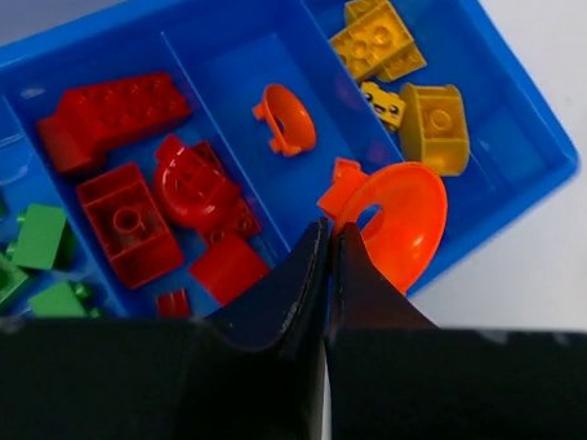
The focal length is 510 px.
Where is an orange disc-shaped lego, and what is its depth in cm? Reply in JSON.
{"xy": [288, 120], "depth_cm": 32.3}
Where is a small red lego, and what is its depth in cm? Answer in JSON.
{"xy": [142, 250], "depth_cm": 26.0}
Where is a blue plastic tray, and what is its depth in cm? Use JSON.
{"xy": [240, 27], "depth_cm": 31.9}
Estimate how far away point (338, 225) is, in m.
0.136
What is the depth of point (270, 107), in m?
0.316
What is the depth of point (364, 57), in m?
0.332
